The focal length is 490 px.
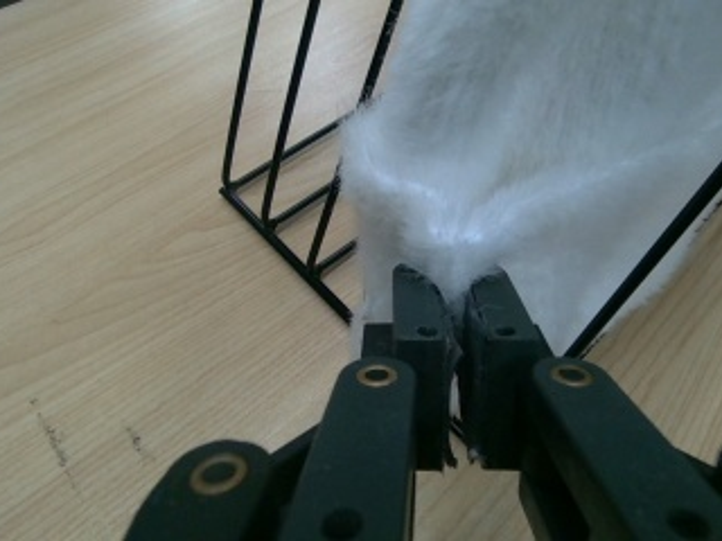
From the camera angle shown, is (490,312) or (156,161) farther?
(156,161)

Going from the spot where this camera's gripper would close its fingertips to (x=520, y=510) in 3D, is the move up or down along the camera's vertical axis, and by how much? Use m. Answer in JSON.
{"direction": "down", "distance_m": 0.069}

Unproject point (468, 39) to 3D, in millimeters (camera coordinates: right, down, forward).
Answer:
(22, -46, 97)

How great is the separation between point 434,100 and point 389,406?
0.217 feet

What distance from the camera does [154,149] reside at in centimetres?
24.8

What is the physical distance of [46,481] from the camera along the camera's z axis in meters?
0.166

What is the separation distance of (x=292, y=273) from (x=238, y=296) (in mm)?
23

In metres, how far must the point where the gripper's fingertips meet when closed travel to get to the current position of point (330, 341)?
0.082

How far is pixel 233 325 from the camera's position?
19.3cm

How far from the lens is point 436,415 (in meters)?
0.078

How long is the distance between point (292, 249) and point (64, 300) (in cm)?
9.2

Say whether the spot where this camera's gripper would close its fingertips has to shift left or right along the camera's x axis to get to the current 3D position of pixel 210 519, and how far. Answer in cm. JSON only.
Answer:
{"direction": "left", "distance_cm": 3.3}

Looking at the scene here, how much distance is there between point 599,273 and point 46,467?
0.184m

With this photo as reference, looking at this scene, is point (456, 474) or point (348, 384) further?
point (456, 474)

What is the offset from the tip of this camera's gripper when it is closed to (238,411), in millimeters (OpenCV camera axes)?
(-60, 42, 62)

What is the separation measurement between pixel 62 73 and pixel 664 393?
0.338 metres

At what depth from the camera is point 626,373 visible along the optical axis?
0.569ft

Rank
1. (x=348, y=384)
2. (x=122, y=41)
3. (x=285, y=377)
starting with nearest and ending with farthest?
(x=348, y=384) < (x=285, y=377) < (x=122, y=41)

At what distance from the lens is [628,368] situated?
174mm

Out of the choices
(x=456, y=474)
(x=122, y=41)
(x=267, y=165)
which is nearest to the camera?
(x=456, y=474)

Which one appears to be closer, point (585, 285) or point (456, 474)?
point (585, 285)

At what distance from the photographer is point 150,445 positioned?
170 mm

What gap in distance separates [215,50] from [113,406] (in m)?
0.211

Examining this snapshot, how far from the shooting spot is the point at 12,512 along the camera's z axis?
0.162 metres

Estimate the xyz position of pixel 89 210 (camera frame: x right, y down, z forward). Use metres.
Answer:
(-0.122, -0.027, 0.228)

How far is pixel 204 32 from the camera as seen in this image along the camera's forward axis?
303 millimetres

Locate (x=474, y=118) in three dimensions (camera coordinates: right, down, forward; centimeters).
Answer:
(2.4, -3.2, 10.2)
